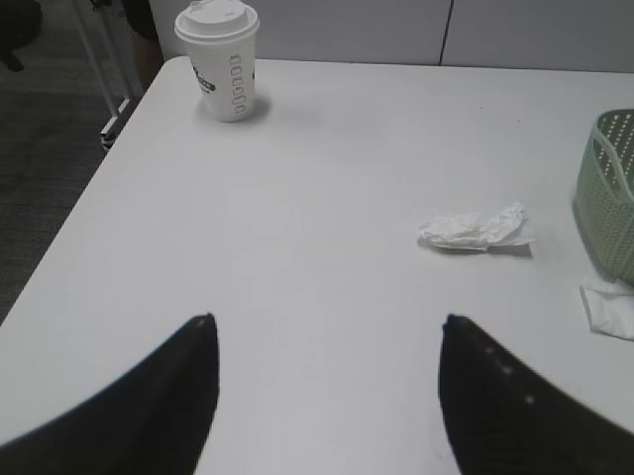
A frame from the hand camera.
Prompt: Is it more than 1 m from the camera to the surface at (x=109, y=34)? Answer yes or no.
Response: Yes

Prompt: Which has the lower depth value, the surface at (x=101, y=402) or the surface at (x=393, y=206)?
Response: surface at (x=101, y=402)

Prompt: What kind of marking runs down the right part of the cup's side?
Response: A column of dark oval outlines

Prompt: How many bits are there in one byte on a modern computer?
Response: Eight bits

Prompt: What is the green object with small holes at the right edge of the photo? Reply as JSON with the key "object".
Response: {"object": "basket"}

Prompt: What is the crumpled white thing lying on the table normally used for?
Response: It looks like a tissue or wipe, which is normally used for wiping or cleaning things.

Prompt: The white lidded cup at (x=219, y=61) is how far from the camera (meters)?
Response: 0.523

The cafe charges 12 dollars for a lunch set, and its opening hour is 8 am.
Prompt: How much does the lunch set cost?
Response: The lunch set costs 12 dollars.

